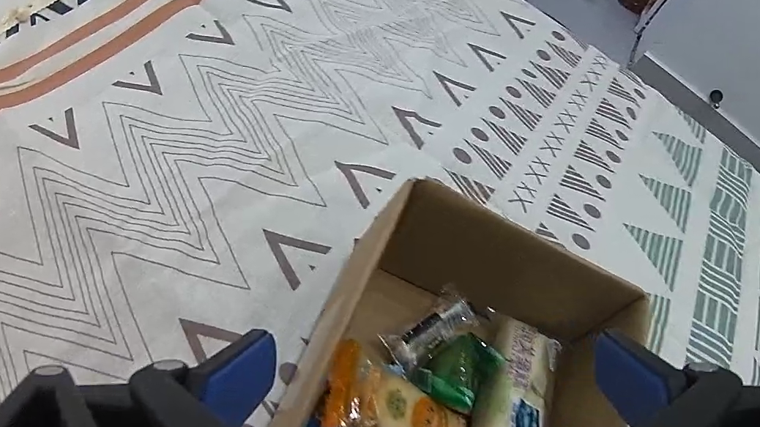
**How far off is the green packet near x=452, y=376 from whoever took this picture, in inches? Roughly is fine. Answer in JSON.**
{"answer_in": 11}

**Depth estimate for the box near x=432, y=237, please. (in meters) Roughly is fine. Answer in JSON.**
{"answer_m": 0.30}

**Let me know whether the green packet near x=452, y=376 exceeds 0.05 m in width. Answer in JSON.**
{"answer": false}

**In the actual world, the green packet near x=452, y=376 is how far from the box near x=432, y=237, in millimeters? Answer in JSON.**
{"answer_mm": 77}

